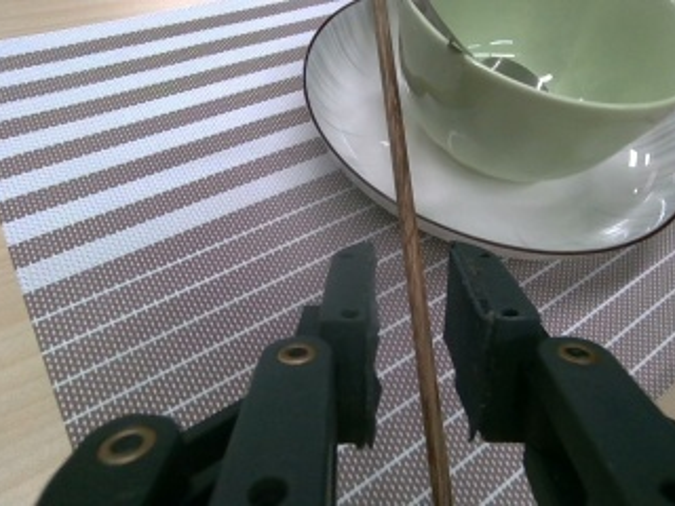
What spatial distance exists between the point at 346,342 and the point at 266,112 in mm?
176

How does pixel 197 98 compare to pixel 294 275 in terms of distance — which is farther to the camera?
pixel 197 98

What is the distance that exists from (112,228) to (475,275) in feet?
0.489

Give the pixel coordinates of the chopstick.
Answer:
(406, 226)

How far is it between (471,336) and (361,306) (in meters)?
0.022

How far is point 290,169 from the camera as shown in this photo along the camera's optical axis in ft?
0.682

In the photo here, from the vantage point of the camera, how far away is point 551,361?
6.7 centimetres

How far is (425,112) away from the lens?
0.184 meters

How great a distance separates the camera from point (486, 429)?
0.079 meters

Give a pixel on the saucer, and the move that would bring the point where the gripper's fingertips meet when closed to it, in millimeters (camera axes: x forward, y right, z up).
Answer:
[511, 216], offset (83, 59, 24)

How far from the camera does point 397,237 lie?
193mm

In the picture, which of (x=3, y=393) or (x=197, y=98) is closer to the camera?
(x=3, y=393)

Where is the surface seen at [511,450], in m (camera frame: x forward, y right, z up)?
(0.150, 0.059, -0.067)

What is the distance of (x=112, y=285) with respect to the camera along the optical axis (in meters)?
0.171

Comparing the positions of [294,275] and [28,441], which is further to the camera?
[294,275]

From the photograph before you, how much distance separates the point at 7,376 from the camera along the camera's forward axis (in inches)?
5.95

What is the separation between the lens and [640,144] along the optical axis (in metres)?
0.214

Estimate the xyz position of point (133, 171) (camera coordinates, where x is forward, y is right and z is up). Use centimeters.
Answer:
(19.9, -8.6, 3.4)

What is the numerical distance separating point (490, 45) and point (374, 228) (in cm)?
11.8
